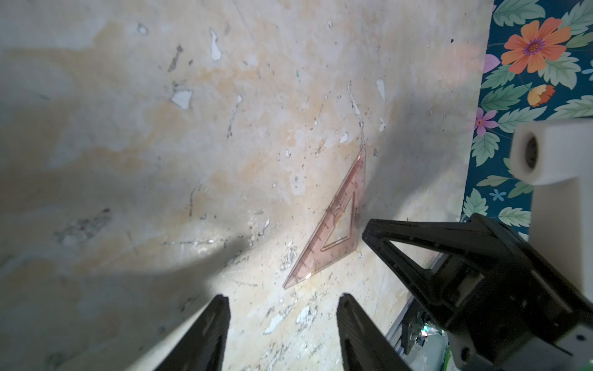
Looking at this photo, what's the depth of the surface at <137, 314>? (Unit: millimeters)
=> 83 mm
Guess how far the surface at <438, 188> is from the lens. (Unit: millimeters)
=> 361 mm
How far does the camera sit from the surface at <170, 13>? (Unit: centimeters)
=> 7.6 cm
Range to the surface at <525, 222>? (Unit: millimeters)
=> 505 mm
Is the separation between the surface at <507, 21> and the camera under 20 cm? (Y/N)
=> N
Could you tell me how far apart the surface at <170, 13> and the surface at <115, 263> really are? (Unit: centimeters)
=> 8.8 cm
